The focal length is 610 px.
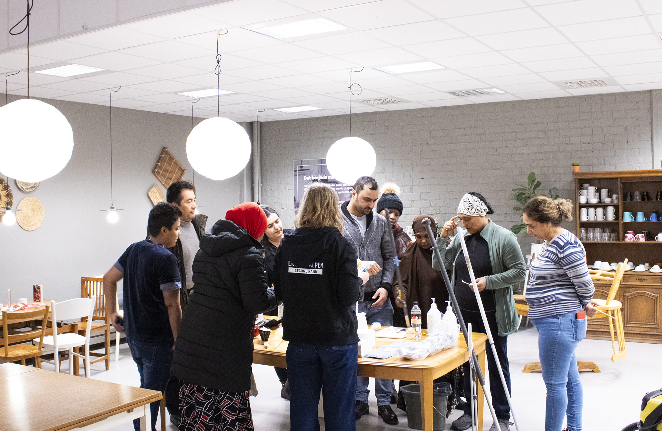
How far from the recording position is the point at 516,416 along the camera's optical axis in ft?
14.2

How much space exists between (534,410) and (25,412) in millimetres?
3432

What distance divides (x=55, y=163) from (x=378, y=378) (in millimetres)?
2433

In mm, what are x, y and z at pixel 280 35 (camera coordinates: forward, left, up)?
(4679, 381, 1360)

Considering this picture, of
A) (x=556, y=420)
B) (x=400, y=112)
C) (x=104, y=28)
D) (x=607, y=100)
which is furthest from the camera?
(x=400, y=112)

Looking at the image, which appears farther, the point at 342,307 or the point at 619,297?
the point at 619,297

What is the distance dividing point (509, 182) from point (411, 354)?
517 cm

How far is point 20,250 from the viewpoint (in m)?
7.00

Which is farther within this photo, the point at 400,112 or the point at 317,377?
the point at 400,112

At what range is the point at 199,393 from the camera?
3.25m

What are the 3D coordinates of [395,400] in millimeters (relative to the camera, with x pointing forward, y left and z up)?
(4751, -506, -1443)

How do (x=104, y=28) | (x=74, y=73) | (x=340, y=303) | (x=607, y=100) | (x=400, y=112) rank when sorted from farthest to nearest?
(x=400, y=112)
(x=607, y=100)
(x=74, y=73)
(x=104, y=28)
(x=340, y=303)

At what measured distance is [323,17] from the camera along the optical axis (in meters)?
4.21

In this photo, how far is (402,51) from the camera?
202 inches

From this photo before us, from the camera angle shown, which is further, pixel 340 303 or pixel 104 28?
pixel 104 28

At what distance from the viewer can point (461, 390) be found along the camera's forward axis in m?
4.49

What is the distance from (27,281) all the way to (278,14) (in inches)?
187

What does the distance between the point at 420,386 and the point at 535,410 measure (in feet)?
5.08

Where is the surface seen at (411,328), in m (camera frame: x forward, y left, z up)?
(3.80, -0.50, -0.70)

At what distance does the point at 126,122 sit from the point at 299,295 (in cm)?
589

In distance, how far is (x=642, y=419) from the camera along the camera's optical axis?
2835 mm

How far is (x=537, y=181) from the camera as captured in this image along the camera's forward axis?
757 centimetres

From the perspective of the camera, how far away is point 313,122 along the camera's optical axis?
9.43 meters
